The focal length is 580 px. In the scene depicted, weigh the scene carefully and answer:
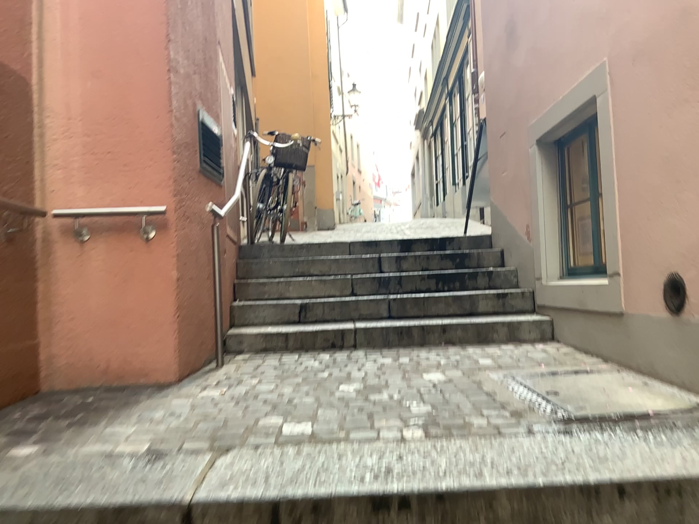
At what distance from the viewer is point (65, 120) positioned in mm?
2803

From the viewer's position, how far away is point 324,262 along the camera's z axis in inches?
187

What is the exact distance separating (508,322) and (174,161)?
223cm

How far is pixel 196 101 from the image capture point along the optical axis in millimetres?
3350

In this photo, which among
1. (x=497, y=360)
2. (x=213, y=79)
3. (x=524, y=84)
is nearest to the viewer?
(x=497, y=360)

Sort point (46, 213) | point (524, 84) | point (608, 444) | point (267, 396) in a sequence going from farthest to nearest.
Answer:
point (524, 84), point (46, 213), point (267, 396), point (608, 444)

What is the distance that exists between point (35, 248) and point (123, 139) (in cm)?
66

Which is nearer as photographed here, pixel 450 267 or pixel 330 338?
pixel 330 338

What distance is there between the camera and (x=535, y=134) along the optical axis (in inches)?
145

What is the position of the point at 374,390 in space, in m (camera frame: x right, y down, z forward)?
(0.13, 0.55, 2.49)

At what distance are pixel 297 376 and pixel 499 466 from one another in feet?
4.72

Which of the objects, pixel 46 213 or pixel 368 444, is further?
pixel 46 213

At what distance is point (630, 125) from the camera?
262 cm

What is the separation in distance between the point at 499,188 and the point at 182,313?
279cm

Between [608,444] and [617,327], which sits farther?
[617,327]

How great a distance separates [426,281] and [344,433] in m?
2.72

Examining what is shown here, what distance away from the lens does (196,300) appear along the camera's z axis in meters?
3.12

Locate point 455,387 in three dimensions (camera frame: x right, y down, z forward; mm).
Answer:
(479, 535, 2492)

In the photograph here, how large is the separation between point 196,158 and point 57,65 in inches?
31.8

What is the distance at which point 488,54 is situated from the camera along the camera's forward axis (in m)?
4.97

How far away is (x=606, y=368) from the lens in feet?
9.08

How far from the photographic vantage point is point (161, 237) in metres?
2.81

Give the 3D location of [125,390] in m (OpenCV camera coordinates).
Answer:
(-1.00, 0.59, 2.67)
